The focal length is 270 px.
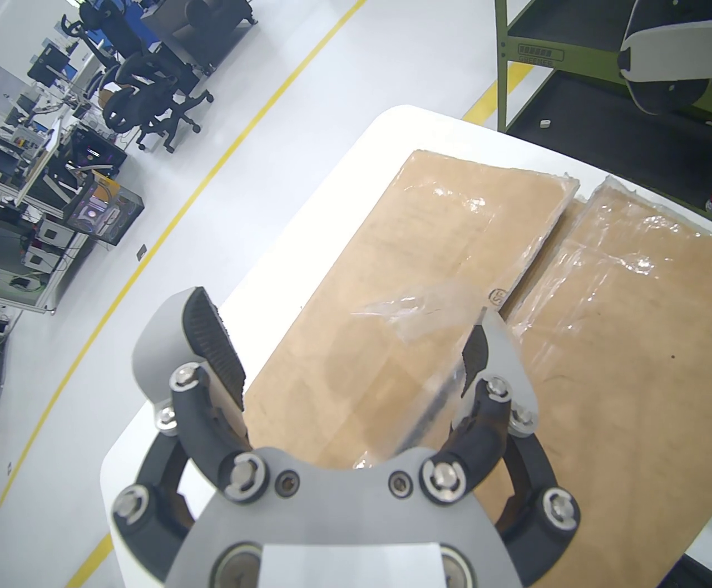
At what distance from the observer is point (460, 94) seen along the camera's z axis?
1.17m

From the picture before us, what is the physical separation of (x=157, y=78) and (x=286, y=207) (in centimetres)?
210.6

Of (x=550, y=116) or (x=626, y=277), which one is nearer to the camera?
(x=626, y=277)

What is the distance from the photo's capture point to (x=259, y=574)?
1.81 inches

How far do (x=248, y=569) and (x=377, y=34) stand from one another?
2319mm

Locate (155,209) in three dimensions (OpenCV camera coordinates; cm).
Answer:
(-159.0, -71.8, 213.8)

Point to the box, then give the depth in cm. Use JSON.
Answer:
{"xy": [423, 234], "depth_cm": 18.2}

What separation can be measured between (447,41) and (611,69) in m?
1.22

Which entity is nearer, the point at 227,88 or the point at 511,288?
the point at 511,288

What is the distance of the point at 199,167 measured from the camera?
2.02 m

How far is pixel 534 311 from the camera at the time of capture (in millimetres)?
140

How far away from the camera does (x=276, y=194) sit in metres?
1.51

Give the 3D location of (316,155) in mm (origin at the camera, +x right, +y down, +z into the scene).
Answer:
(-168, -783, 1464)

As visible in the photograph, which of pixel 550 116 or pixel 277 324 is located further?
pixel 550 116

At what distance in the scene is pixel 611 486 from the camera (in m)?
0.10

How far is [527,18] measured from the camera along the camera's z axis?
1.880ft

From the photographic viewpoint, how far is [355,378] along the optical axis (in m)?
0.17

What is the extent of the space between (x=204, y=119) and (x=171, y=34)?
1049mm
